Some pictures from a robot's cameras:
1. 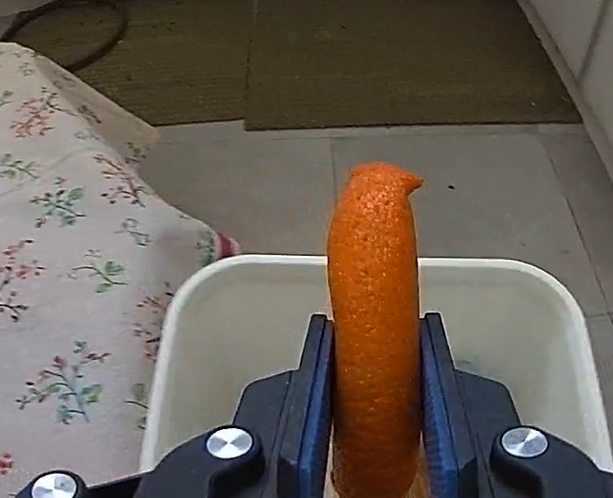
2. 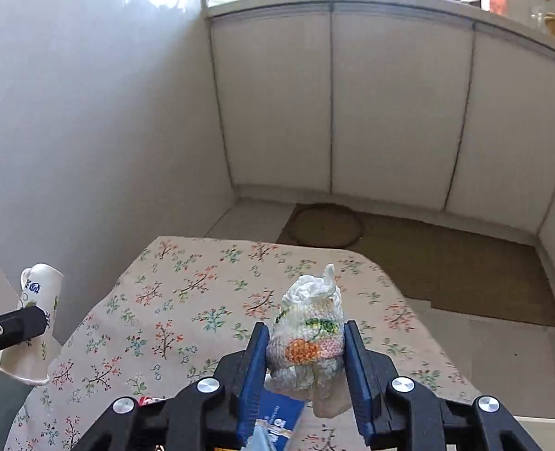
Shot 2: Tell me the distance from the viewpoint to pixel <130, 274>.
Approx. 0.495m

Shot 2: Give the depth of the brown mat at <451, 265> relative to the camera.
Approx. 0.773m

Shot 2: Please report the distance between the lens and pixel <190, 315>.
Approx. 0.393m

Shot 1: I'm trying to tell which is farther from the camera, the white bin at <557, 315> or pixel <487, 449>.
The white bin at <557, 315>

